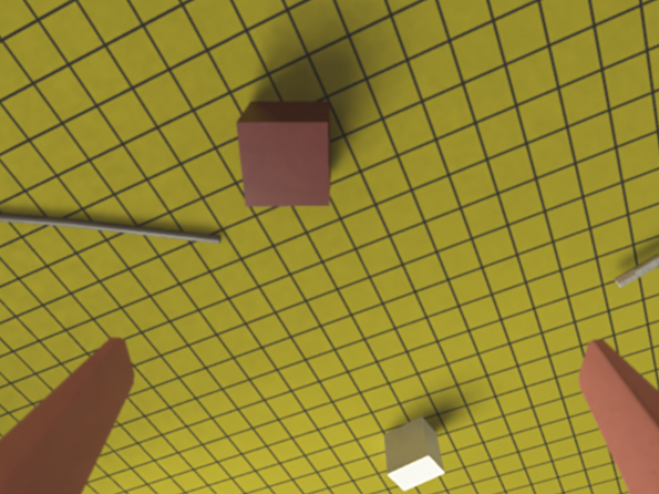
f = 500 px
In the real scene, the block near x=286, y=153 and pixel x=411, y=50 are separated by 7.3cm, point to point.
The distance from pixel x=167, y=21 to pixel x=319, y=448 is 27.4cm.
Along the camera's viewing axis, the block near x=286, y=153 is 20.6cm out.
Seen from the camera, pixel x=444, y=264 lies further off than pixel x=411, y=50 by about 5.2cm.
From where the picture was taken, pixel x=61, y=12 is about 21.7cm away.
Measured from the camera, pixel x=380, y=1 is 21.1cm away.
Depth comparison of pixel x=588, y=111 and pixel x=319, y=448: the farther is pixel x=319, y=448.
